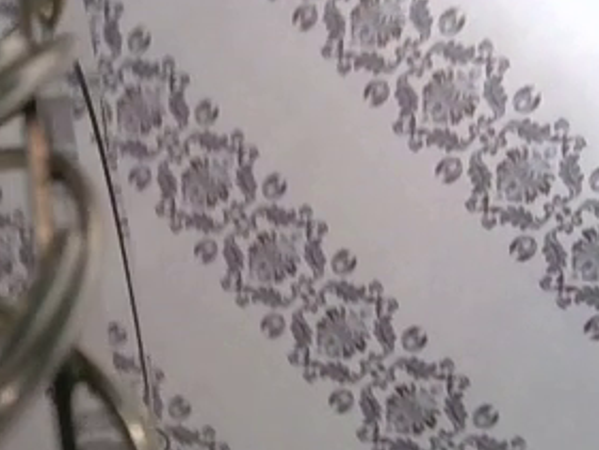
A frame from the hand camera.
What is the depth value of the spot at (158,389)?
51.1 cm
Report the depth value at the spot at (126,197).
50.8 cm
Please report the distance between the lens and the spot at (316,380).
50.3 cm
